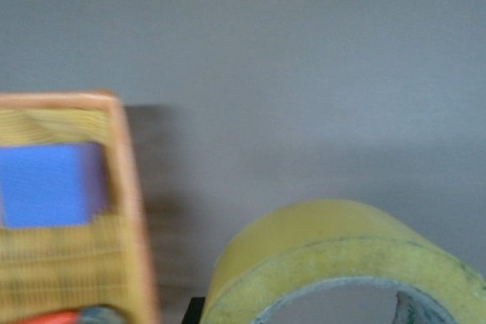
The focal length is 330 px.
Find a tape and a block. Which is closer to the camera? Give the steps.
Tape: pixel (345, 245), depth ≈ 10.6 cm
Block: pixel (40, 185), depth ≈ 24.2 cm
Depths: 10.6 < 24.2
Answer: tape
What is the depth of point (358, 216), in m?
0.123
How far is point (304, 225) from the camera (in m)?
0.121
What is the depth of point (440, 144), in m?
0.328
